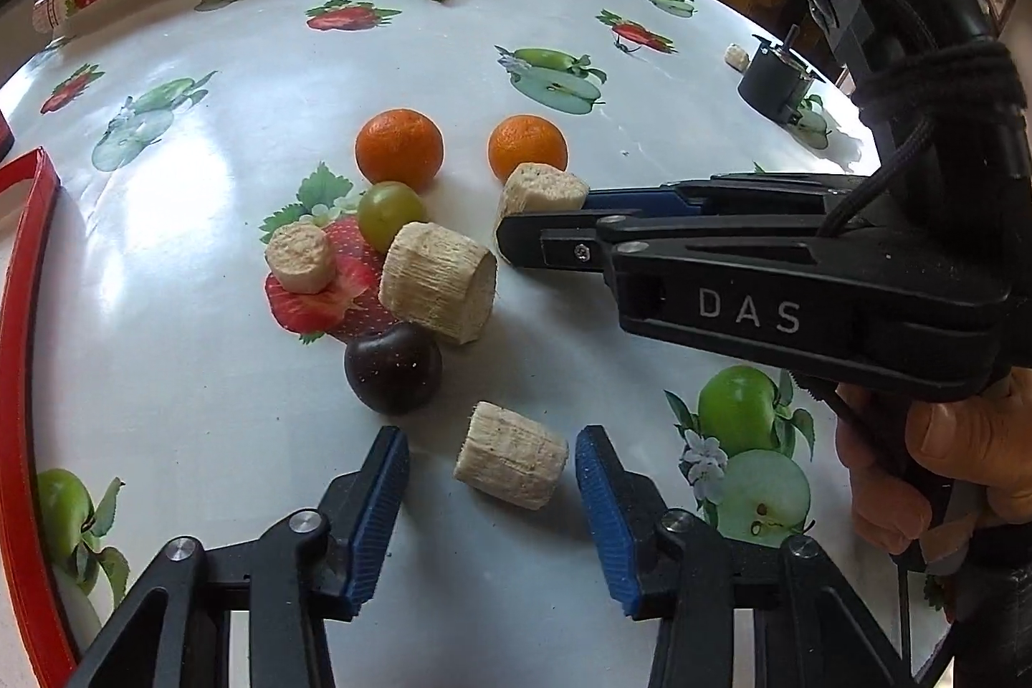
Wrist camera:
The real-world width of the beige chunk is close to 27 mm.
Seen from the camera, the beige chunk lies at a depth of 109 mm.
